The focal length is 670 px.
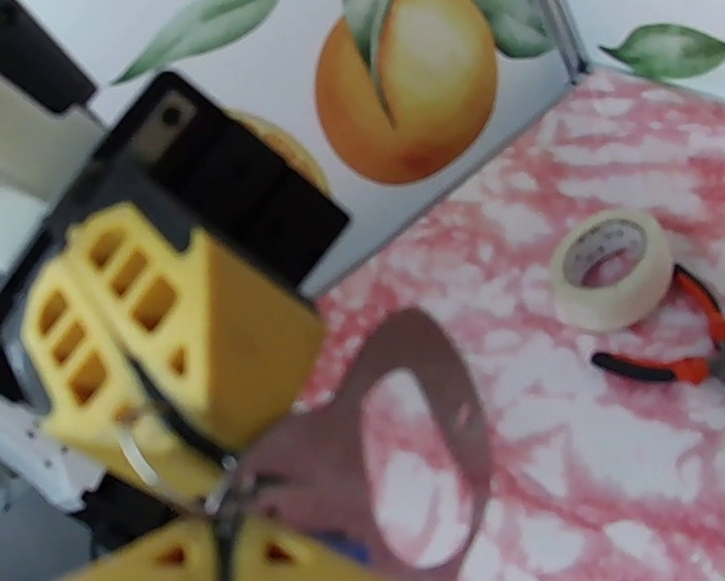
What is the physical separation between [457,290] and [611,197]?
0.641ft

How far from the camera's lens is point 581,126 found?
2.541 feet

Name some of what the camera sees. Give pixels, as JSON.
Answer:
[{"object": "dark grey keyring", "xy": [429, 433]}]

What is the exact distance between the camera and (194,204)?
6.65 inches

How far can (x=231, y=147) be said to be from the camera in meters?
0.17

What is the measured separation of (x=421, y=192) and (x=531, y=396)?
42.3cm

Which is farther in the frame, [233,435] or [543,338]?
[543,338]

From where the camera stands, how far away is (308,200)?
18.1 centimetres

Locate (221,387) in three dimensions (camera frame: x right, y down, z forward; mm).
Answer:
(-23, 16, 106)

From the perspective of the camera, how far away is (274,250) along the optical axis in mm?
181

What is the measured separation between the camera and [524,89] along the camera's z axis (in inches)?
35.67

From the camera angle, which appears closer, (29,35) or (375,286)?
(29,35)

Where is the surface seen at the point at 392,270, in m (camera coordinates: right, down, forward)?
(0.035, -0.023, 0.767)

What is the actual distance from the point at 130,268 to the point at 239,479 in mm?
49

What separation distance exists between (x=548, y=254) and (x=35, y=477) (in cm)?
52.0

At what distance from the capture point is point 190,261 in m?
0.12

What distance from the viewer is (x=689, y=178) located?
0.62 metres

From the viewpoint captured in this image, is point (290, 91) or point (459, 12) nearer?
point (290, 91)
